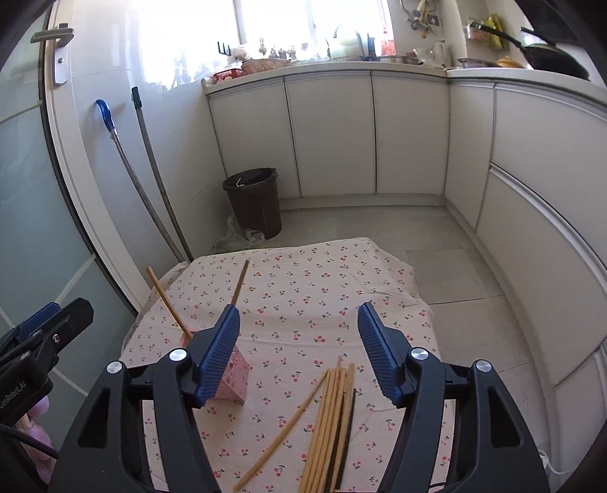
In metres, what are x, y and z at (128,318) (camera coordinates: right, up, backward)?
(-0.427, -0.169, -0.449)

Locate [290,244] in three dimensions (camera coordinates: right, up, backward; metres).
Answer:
(-0.039, 0.031, -1.063)

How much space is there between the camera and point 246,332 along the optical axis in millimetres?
401

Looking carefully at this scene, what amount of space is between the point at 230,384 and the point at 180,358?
0.790 ft

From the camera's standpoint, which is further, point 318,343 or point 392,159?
point 392,159

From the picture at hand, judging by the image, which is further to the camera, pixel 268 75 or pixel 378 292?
pixel 268 75

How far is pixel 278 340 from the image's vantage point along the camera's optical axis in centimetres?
38.0

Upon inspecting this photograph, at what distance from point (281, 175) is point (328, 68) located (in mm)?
604

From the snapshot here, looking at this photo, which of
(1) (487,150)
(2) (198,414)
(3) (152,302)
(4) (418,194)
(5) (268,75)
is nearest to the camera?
(2) (198,414)

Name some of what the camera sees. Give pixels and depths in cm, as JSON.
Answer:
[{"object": "white cabinets", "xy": [330, 133], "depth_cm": 100.9}]

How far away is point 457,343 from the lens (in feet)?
1.779

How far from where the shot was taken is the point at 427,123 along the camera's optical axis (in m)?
0.888

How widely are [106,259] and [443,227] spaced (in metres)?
1.320

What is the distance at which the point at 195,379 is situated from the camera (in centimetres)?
6.5

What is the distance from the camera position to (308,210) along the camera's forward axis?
128.8 centimetres

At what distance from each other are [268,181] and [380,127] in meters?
0.595

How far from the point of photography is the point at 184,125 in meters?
0.809

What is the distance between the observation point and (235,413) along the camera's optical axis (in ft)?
0.906
